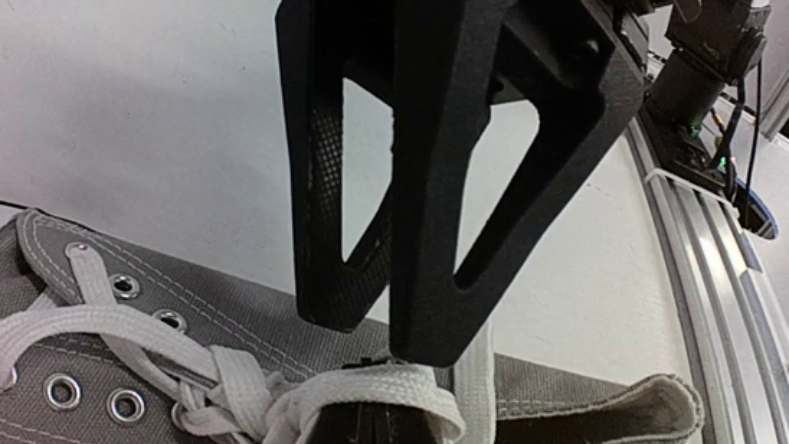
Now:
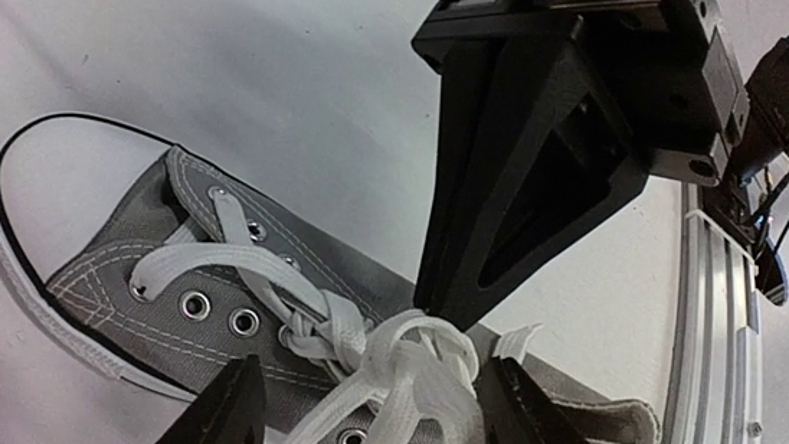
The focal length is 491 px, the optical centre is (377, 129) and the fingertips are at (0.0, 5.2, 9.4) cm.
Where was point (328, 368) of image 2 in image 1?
[238, 443]
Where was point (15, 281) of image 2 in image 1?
out of view
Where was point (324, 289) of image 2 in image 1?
[214, 345]
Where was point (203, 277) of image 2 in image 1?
[68, 355]
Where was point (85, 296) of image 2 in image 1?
out of view
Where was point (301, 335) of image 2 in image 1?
[195, 409]
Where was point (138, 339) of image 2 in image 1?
out of view
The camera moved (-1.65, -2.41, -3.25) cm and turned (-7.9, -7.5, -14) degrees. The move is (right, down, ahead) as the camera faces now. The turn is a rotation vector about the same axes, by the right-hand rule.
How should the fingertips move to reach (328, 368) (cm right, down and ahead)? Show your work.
Match in image 1: (238, 443)
Lens distortion: too large to triangulate
Estimated depth: about 13.1 cm
Right of the camera: about -1.4 cm
Down from the camera: about 6.9 cm
Offset = (right, down, depth) - fingertips = (-1.4, 6.9, 13.1) - (0.0, 5.2, 9.4) = (-1.4, 1.7, 3.7) cm
Between the fingers? no
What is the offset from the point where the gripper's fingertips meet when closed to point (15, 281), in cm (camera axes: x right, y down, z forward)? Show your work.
Match in image 1: out of view, so can't triangulate
Estimated depth: about 12.5 cm
Right of the camera: about -11.9 cm
Down from the camera: about 5.0 cm
Offset = (right, down, depth) - fingertips = (-11.9, 5.0, 12.5) - (0.0, 5.2, 9.4) = (-11.9, -0.2, 3.1) cm
Between the fingers? no
